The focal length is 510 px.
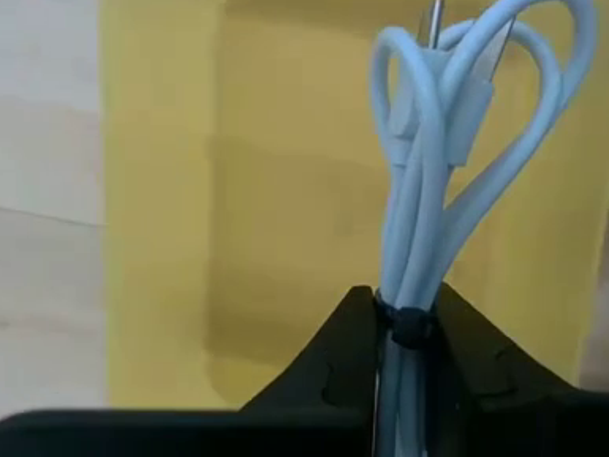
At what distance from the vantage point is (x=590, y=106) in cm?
17.4

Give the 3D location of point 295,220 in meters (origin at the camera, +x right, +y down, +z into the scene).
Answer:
(-0.003, -0.003, 0.195)

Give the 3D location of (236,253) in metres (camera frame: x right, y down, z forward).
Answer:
(-0.026, 0.010, 0.199)

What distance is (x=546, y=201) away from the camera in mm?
183

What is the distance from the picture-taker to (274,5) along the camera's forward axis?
0.178m

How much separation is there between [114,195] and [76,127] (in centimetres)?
2.9

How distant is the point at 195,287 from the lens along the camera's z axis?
20.4cm

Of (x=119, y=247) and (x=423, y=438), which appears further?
(x=119, y=247)

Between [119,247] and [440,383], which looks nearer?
[440,383]

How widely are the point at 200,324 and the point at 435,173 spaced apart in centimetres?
14.6

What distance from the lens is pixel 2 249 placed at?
21.0 cm

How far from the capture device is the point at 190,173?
0.638 ft

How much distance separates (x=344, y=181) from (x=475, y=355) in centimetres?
12.4

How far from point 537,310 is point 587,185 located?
5.0 cm

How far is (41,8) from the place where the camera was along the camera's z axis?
0.188 meters

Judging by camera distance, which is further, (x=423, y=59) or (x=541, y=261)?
(x=541, y=261)

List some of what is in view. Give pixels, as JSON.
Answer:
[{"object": "white USB-C cable", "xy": [448, 138]}]

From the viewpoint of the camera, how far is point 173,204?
0.198 m
